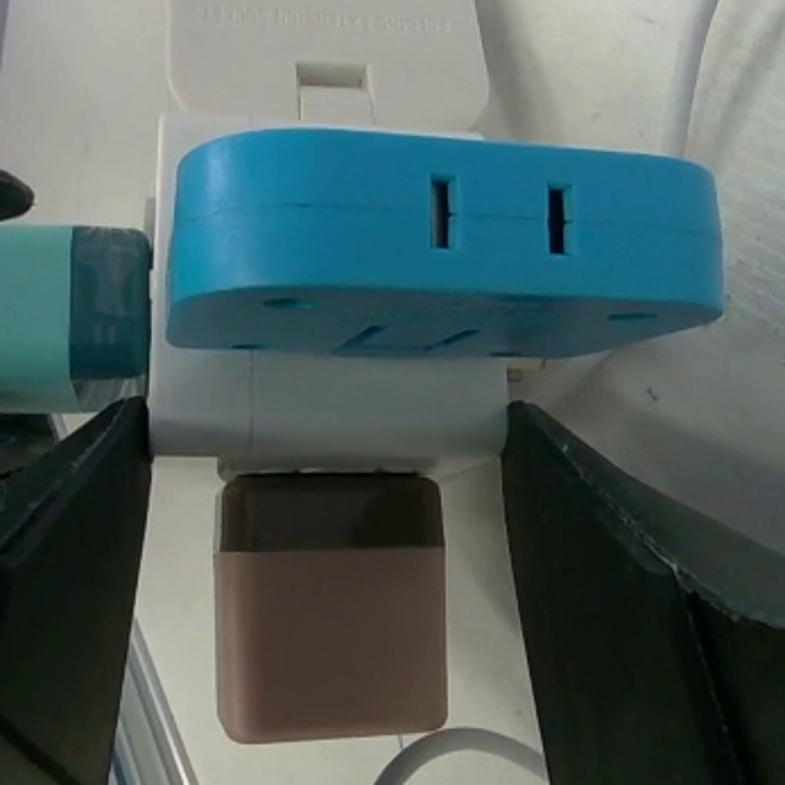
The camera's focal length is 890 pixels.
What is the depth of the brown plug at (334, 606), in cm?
15.2
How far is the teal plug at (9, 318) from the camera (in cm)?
15.6
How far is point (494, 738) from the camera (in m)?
0.197
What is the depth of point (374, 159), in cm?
9.2
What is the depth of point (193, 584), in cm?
34.4
